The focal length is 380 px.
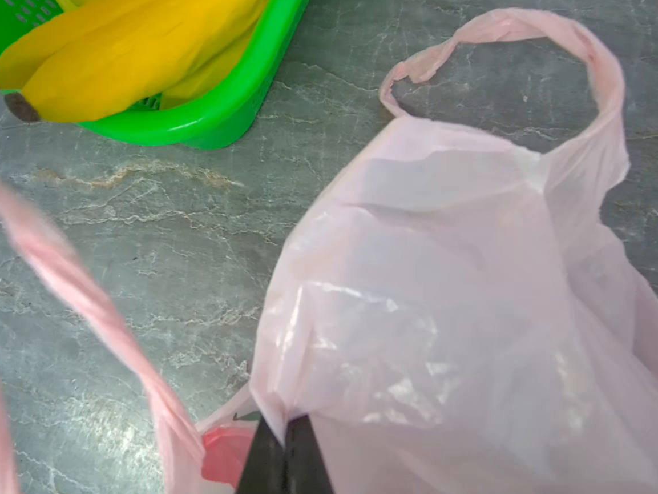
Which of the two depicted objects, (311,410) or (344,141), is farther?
(344,141)

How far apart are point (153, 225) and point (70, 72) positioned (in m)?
0.13

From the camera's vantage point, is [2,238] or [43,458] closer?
[43,458]

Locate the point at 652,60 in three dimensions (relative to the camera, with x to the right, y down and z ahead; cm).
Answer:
(20.9, -11.6, 27.4)

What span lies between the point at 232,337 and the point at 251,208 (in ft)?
0.27

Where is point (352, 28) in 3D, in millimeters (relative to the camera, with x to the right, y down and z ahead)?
(17, -156, 286)

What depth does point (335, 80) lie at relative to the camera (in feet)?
0.92

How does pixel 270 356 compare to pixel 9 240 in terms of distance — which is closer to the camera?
pixel 270 356

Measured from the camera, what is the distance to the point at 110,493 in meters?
0.23

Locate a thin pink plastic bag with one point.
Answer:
(469, 325)

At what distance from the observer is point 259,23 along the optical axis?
0.18 metres

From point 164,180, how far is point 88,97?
0.12 m

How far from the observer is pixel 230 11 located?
18.4cm

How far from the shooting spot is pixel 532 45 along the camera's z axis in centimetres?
27.9

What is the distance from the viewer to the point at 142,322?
0.25 m

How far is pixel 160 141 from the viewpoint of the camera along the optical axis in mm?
175

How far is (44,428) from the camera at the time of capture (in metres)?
0.24

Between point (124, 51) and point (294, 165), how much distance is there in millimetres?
131
